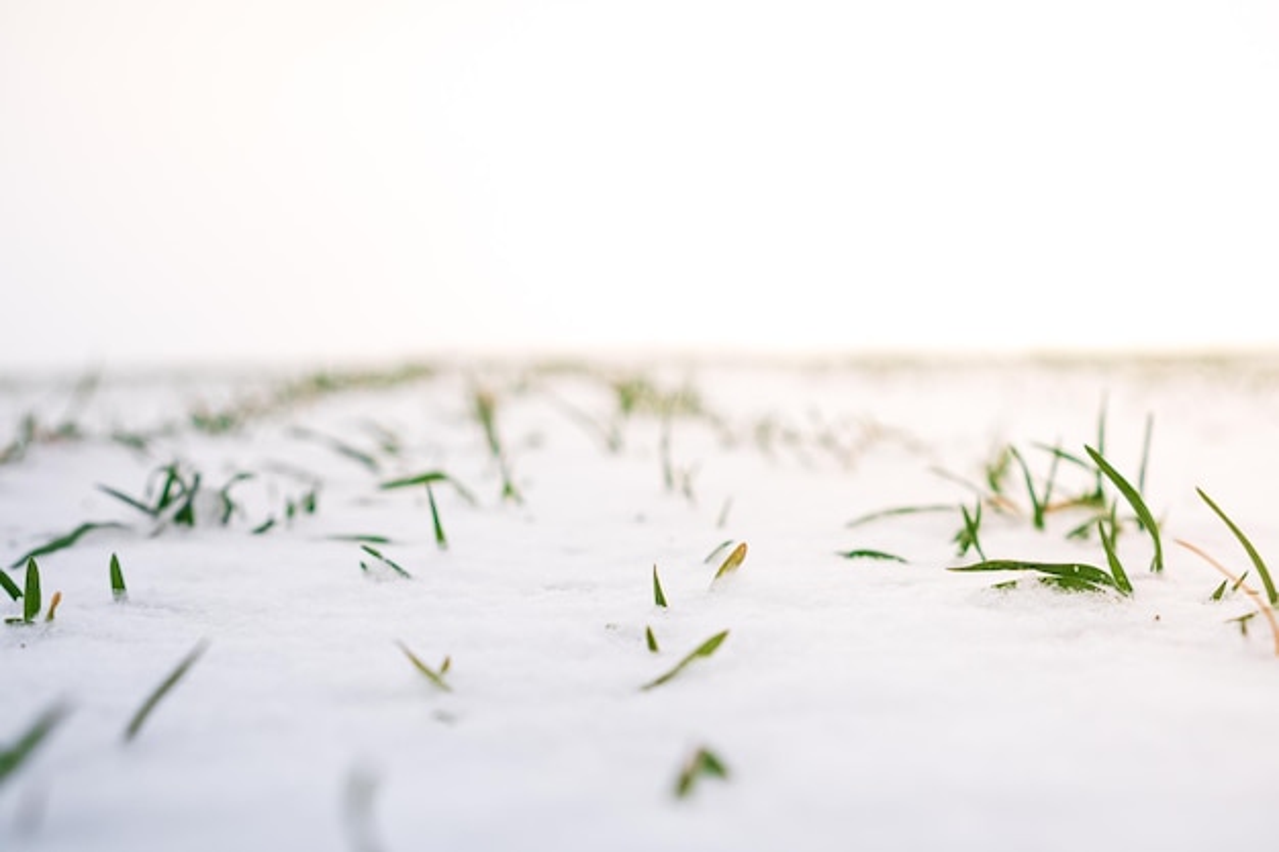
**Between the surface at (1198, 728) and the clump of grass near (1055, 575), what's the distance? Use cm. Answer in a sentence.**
The distance of the surface at (1198, 728) from the clump of grass near (1055, 575) is about 12.5 cm.

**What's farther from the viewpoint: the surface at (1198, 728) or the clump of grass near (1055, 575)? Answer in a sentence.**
In terms of distance to the camera, between the surface at (1198, 728) and the clump of grass near (1055, 575) the larger belongs to the clump of grass near (1055, 575).

